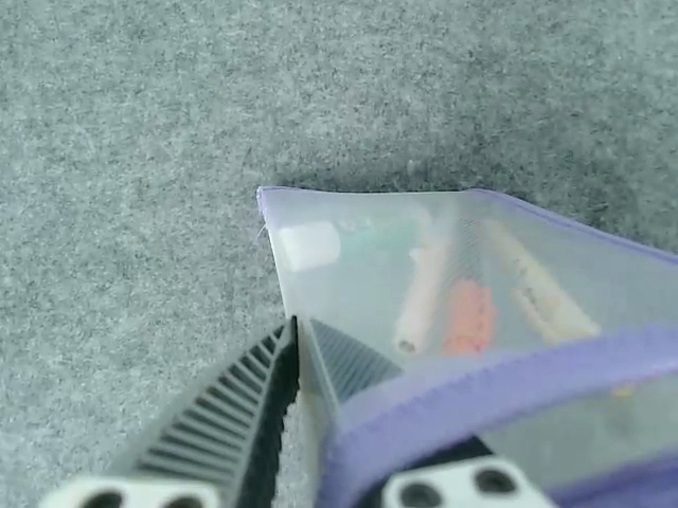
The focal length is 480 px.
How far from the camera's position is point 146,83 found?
0.286 metres

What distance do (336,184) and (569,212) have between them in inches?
5.04

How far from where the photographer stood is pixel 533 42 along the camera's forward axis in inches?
10.87

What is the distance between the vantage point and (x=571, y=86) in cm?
27.4

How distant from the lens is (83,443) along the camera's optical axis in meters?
0.278

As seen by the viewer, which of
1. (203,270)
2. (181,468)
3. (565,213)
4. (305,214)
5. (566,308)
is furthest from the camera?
(203,270)

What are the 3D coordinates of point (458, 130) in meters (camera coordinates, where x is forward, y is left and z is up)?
(0.276, -0.069, 0.072)

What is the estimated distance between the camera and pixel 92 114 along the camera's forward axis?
287mm

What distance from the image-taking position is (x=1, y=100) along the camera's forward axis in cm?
29.0

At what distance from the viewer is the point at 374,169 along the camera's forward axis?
277 millimetres

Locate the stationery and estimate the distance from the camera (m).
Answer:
(467, 312), 0.195 m

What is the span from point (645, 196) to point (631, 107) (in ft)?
0.168

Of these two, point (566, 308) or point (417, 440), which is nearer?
point (417, 440)

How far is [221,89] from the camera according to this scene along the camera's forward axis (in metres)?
0.283

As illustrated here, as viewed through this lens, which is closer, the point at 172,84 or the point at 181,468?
the point at 181,468

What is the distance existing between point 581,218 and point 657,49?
11.2cm

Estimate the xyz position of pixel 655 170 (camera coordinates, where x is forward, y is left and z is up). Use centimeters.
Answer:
(26.9, -17.8, 4.8)

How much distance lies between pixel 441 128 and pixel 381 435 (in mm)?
237
